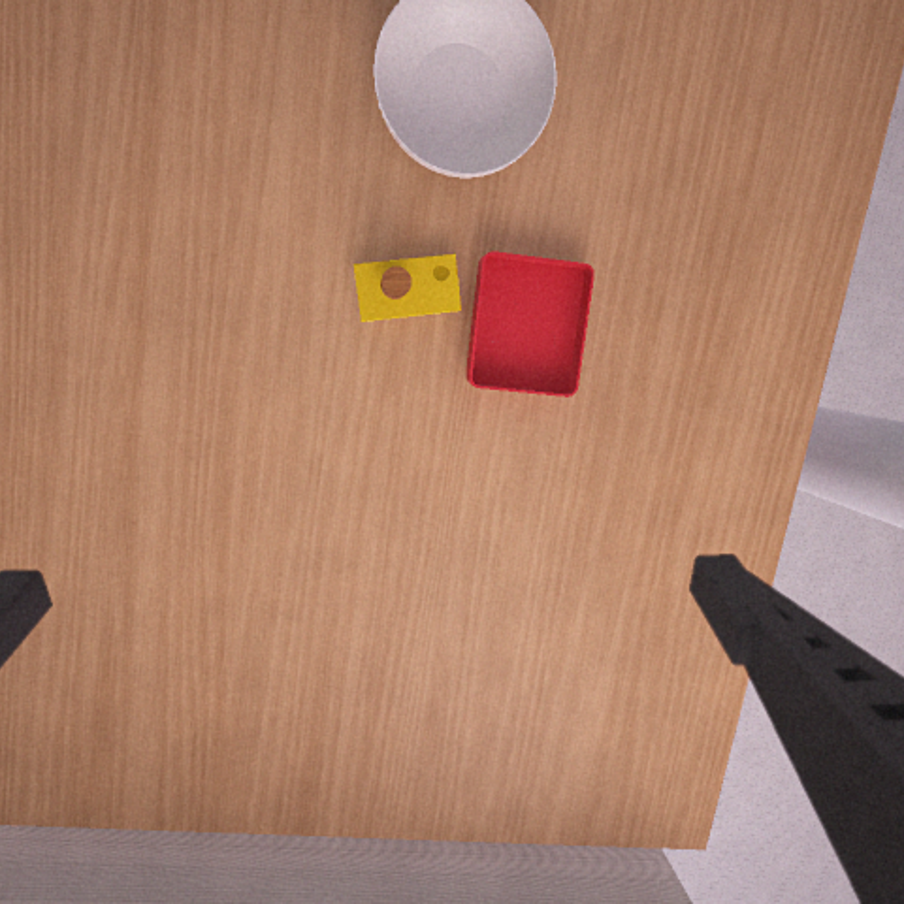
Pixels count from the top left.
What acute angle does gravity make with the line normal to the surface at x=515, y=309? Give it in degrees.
0°.
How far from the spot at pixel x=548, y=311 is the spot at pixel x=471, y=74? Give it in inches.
6.4 in.
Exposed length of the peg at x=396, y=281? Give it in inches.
1.2 in.
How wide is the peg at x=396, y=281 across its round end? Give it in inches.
0.8 in.
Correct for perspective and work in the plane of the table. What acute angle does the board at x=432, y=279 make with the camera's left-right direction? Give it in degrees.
6°.
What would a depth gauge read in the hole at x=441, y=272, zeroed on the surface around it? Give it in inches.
0.2 in.
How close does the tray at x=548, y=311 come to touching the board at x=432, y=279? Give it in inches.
0.4 in.
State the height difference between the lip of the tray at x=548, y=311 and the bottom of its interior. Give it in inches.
0.6 in.
